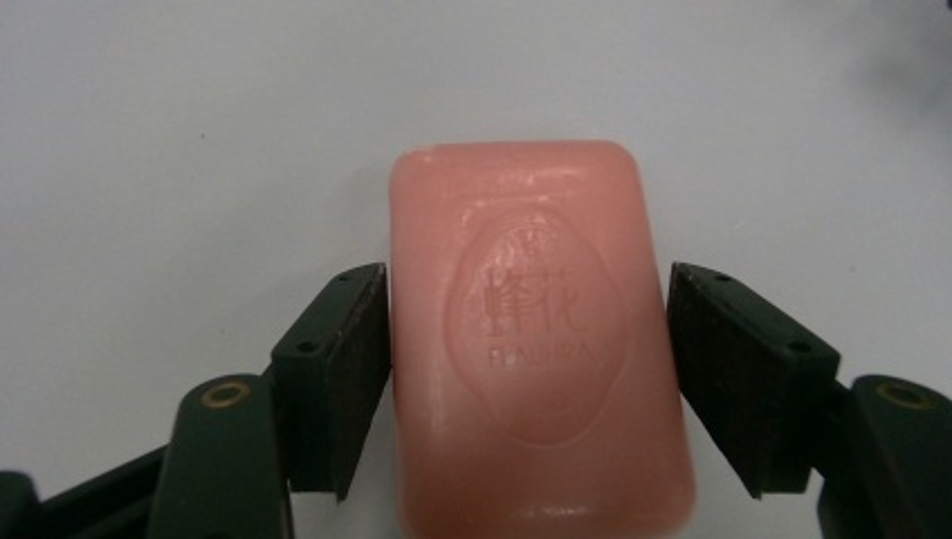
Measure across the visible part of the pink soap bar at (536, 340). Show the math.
Physical size: about 4.7 cm
Opposite edges: (395, 347), (667, 335)
Size in the image = sqrt((667 - 395)^2 + (347 - 335)^2) = 272 px
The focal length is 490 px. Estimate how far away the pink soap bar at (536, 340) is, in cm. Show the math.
Depth = focal length * physical size / size in the image = 490 * 4.7 / 272 = 8.5 cm
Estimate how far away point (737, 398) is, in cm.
7.5
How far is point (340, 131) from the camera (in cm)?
12.9
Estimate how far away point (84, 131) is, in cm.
12.6
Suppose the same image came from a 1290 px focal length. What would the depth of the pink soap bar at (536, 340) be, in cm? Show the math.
Depth = focal length * physical size / size in the image = 1290 * 4.7 / 272 = 22.3 cm
